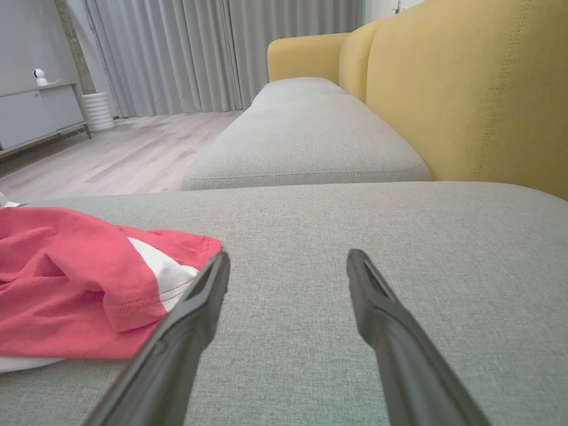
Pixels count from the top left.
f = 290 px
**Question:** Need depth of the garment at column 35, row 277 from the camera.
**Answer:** About 0.206 meters from the camera.

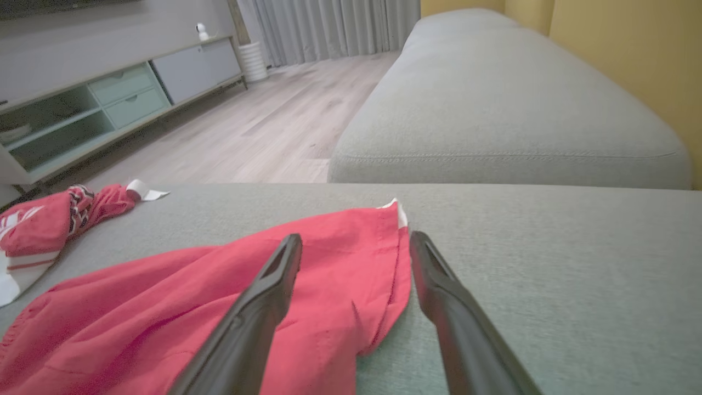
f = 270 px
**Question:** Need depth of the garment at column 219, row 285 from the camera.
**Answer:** About 0.168 meters from the camera.

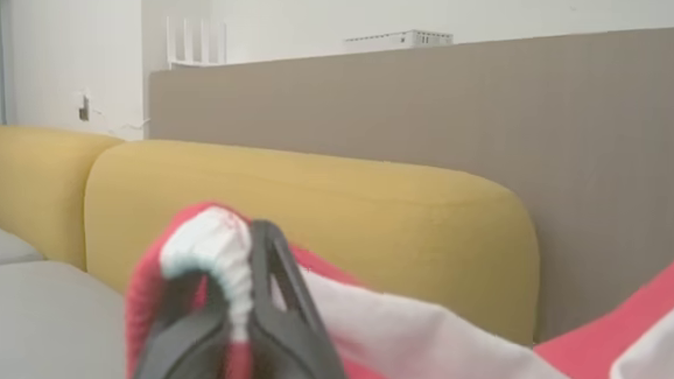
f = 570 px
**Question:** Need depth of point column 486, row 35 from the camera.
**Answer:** About 1.342 meters from the camera.

